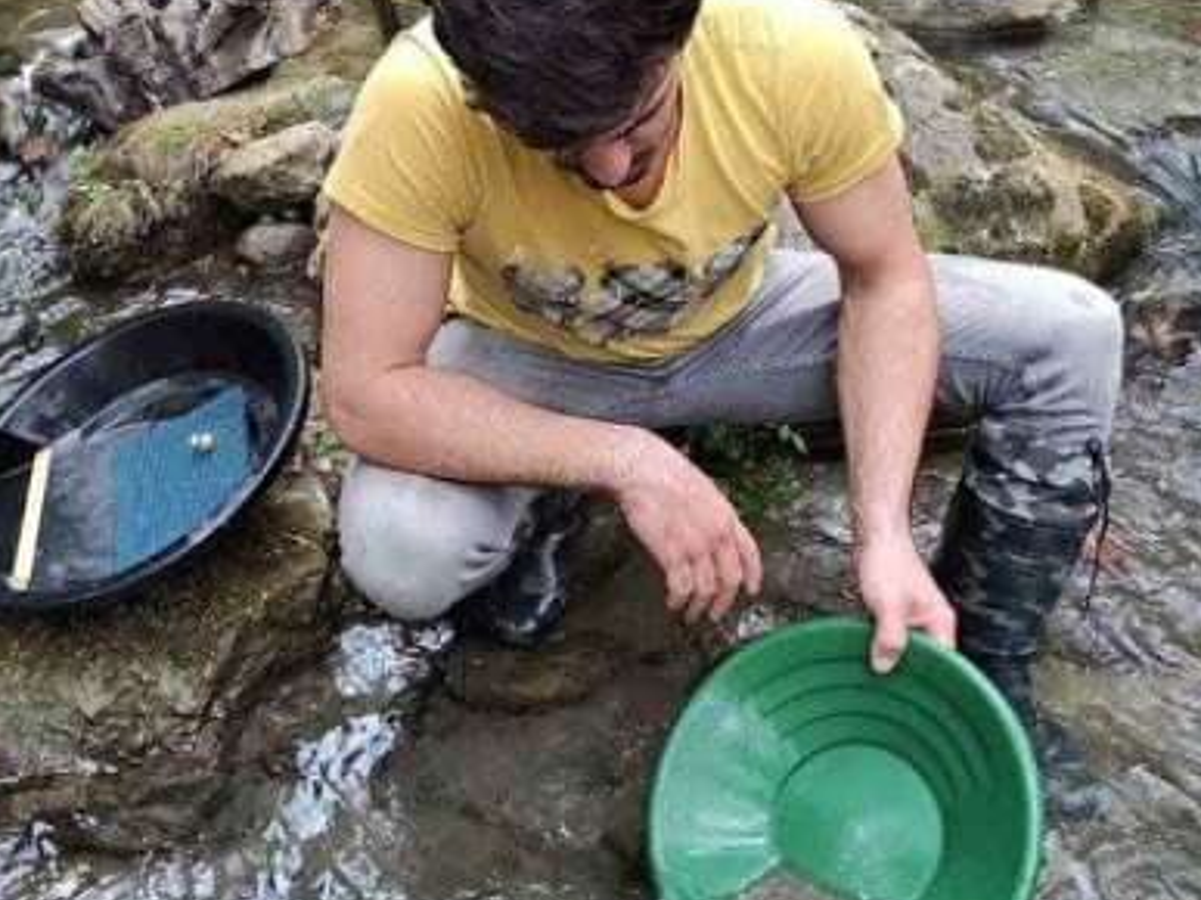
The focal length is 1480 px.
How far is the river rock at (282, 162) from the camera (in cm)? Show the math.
Edge pixels: (213, 169), (328, 169)
Physical span ≈ 27.6 cm
Apparent span = 328 − 213 = 115 px
Depth = focal length × physical span / apparent span = 1480 × 27.6 / 115 = 355.2 cm
